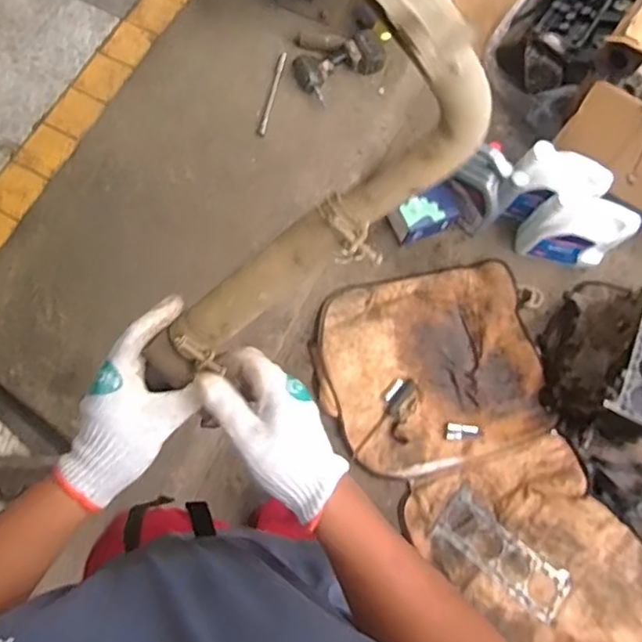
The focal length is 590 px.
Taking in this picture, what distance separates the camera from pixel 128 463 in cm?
47.8

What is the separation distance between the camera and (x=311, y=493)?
18.78 inches

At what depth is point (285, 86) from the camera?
1759mm

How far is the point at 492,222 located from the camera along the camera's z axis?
1675 mm

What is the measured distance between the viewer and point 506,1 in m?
1.991

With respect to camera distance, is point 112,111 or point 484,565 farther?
point 112,111

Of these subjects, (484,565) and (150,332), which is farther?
(484,565)

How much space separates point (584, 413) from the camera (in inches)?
60.02

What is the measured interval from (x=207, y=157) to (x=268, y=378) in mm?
1338

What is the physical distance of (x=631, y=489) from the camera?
1604mm

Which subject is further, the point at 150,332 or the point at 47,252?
the point at 47,252

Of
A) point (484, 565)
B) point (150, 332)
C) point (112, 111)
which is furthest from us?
point (112, 111)

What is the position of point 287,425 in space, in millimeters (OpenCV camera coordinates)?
(-28, 82, 480)

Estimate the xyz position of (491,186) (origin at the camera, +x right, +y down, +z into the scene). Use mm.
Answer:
(439, -352, 1541)

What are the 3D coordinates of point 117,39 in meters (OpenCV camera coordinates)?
(-0.665, -0.919, 1.776)

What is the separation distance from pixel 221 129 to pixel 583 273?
113.4cm

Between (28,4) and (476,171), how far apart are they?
1521 mm

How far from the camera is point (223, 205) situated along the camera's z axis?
1.692 metres

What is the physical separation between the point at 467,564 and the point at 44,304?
1.285m

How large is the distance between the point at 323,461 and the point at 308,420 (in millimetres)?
35

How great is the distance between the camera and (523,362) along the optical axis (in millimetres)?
1653

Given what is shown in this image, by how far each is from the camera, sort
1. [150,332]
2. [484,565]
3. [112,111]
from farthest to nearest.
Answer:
[112,111] → [484,565] → [150,332]

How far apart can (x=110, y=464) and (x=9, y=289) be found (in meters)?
1.338
